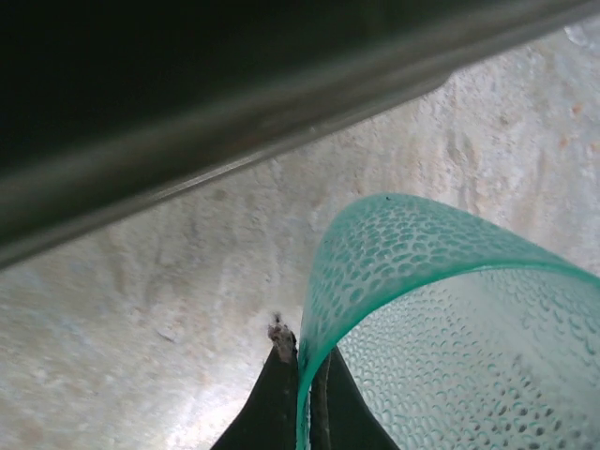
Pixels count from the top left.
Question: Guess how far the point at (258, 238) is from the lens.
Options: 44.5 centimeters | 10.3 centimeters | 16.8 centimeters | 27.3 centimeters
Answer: 16.8 centimeters

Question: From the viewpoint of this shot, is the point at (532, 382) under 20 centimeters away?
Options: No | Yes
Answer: Yes

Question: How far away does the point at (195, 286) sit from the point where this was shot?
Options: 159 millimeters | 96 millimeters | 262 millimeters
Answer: 159 millimeters

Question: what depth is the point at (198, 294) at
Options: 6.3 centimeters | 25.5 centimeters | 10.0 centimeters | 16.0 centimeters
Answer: 16.0 centimeters

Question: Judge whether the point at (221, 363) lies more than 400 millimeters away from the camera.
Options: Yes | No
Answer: No

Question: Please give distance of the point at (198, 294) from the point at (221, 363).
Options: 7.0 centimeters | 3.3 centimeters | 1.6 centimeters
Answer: 3.3 centimeters

